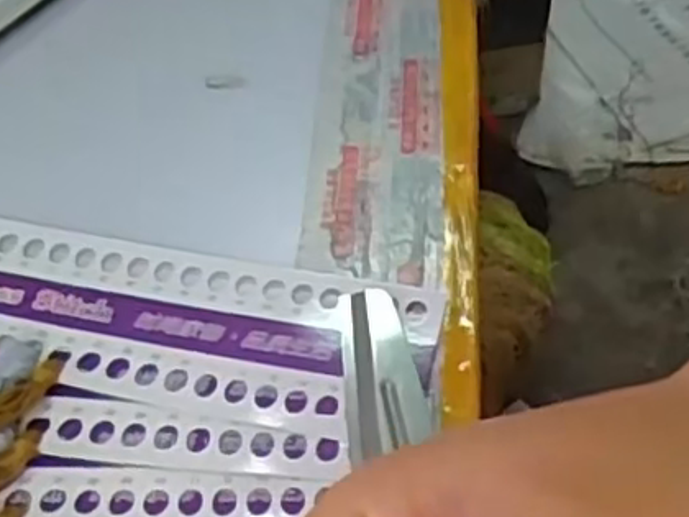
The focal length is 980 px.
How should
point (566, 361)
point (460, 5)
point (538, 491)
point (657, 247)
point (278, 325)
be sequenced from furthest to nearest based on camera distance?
point (657, 247), point (566, 361), point (460, 5), point (278, 325), point (538, 491)

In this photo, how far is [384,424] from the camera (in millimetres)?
410

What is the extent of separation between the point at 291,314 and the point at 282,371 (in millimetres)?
30

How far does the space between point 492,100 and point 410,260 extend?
3.127 feet

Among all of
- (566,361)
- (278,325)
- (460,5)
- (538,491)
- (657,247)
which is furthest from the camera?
(657,247)

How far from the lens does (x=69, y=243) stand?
479 mm

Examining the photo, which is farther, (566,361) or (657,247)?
(657,247)

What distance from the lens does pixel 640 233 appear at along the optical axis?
1.262m

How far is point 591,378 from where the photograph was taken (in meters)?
1.115

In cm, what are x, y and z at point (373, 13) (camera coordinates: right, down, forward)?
(1.8, -14.9, 60.0)

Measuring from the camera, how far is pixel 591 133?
53.53 inches

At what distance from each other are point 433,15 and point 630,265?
2.407 ft

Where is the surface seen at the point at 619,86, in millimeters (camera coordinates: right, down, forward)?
(399, -250, 1408)

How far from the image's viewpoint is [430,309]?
0.443m

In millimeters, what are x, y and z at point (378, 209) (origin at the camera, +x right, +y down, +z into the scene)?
(17, -24, 485)

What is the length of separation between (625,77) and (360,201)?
3.389 ft

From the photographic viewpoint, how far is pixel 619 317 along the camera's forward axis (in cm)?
118.6

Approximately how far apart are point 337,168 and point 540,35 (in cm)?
89.9

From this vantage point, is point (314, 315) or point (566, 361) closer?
point (314, 315)

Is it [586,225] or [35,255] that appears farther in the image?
[586,225]

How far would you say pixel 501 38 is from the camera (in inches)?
50.28

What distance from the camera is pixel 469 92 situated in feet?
1.793

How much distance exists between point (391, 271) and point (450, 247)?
32 mm
